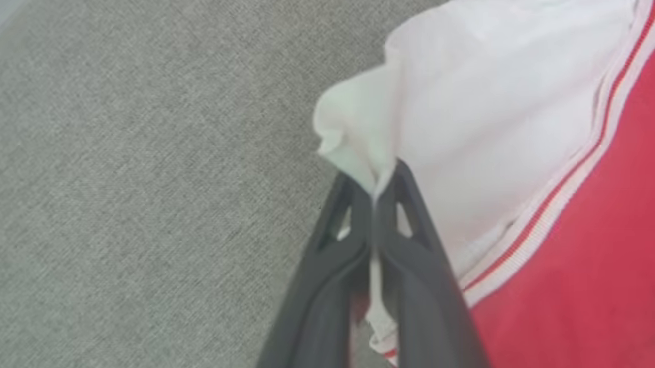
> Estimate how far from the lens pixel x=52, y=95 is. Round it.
9 in
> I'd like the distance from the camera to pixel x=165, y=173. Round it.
8 in
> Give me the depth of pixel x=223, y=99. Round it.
8 in
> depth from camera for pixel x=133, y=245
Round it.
8 in
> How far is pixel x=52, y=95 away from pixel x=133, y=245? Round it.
3 in
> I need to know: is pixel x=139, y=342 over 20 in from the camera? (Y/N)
N
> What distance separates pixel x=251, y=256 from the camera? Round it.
8 in
